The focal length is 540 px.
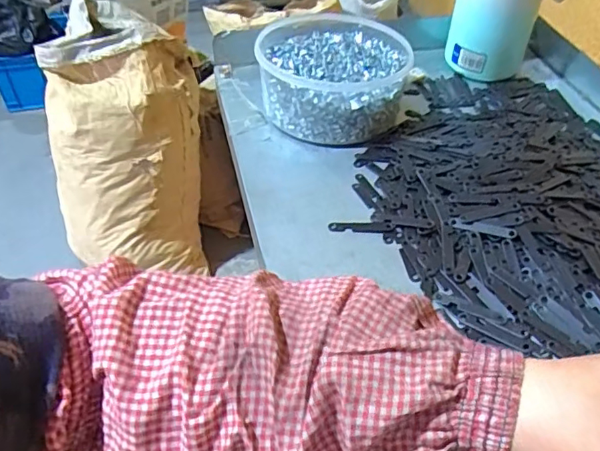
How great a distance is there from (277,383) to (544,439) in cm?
12.2

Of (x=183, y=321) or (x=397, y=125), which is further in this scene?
(x=397, y=125)

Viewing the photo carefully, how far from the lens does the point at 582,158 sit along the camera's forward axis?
0.484 metres

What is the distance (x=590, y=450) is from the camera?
0.216 meters

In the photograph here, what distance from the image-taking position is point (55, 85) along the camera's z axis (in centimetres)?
113.5

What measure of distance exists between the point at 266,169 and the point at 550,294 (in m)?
0.264

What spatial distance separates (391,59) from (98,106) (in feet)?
2.587

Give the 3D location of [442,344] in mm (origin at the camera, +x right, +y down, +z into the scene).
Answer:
(69, 57, 251)

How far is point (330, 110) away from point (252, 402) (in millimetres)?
307

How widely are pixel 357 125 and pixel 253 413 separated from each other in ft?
1.033

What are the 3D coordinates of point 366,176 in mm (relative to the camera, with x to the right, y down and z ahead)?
(61, -44, 484)

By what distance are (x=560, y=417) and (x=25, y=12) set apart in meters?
2.052

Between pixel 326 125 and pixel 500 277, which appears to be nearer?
pixel 500 277

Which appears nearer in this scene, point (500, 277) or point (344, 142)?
point (500, 277)

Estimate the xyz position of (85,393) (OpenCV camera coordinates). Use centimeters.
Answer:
(-10.6, 8.3, 27.4)

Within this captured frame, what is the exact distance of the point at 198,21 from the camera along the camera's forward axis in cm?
261.3

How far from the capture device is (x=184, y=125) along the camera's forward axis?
126.9 cm

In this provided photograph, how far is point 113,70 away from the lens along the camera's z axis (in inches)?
45.63

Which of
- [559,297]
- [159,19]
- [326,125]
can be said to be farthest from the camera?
[159,19]

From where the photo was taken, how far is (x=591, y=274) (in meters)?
0.375

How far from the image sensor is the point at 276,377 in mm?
253

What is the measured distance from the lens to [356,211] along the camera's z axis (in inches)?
17.50

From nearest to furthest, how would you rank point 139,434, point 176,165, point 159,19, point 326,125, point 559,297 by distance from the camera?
1. point 139,434
2. point 559,297
3. point 326,125
4. point 176,165
5. point 159,19
